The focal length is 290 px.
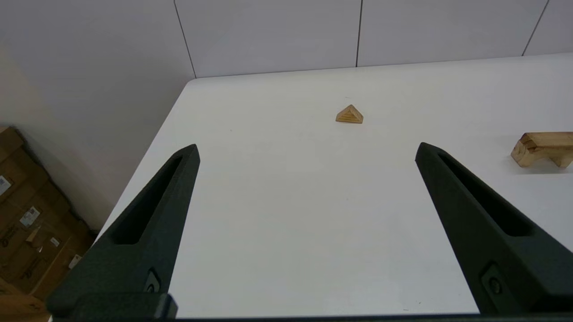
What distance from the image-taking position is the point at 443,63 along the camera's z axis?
2.283 ft

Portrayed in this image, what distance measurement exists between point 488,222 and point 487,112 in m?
0.55

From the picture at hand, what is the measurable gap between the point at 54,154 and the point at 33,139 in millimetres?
67

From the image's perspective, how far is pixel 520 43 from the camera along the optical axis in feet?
2.23

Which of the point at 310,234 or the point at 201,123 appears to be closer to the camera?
the point at 310,234

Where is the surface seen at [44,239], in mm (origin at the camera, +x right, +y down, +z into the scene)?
(-863, 263, 1003)

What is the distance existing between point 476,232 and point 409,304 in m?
0.23

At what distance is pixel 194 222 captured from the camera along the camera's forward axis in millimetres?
370

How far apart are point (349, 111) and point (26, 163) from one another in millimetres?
1045

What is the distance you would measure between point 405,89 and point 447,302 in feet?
1.49

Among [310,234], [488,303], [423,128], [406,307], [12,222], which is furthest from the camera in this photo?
[12,222]

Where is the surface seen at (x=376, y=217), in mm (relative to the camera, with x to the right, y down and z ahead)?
(107, 65, 359)

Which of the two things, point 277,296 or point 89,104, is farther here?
point 89,104

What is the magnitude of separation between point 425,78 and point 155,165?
58.5 cm

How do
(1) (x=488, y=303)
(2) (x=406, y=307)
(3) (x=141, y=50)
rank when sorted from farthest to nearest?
(3) (x=141, y=50), (2) (x=406, y=307), (1) (x=488, y=303)

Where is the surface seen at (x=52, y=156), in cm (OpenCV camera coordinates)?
(-79.3, -2.6, 94.9)

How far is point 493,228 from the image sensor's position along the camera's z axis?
0.08 m

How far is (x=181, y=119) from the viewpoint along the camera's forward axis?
1.871 ft

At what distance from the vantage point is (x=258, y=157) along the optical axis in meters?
0.46

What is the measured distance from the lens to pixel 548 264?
0.217ft

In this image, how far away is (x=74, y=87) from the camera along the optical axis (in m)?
0.74

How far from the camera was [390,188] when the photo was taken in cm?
39.6

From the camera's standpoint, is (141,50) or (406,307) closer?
(406,307)
